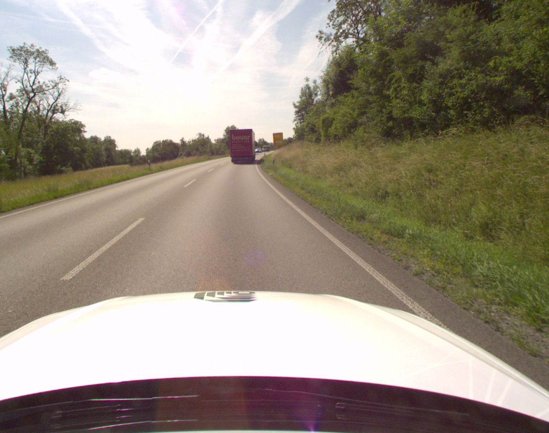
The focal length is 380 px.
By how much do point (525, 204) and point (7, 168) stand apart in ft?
188

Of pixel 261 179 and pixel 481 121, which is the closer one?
pixel 481 121

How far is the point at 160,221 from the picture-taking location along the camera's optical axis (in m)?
7.99

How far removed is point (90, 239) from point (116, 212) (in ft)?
9.87

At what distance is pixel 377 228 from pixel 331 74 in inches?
981

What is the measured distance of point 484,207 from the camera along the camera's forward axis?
7448 mm

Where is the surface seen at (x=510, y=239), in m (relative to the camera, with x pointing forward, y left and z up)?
(6.38, -3.46, -0.27)

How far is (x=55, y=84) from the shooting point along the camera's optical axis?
47.4 metres

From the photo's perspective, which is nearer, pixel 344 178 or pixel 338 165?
pixel 344 178

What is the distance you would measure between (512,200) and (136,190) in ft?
39.7

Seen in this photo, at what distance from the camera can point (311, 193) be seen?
1417cm

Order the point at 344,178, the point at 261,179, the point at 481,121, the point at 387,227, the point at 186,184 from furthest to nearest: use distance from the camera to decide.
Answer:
the point at 261,179 → the point at 186,184 → the point at 344,178 → the point at 481,121 → the point at 387,227

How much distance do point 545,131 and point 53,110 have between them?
65863 mm

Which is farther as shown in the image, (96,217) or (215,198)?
(215,198)

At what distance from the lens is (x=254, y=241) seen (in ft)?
21.3

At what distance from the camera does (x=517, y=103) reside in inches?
412

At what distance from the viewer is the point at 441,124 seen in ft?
45.1

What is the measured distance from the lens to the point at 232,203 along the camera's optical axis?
36.0 ft

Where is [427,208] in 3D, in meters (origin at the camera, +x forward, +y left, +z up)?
(9.09, -3.32, 0.23)

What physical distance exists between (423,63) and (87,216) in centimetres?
1356

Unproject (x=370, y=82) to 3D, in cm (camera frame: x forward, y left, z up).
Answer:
(1932, -483, 681)

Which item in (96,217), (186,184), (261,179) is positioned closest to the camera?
(96,217)

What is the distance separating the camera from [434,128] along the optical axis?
1408 cm
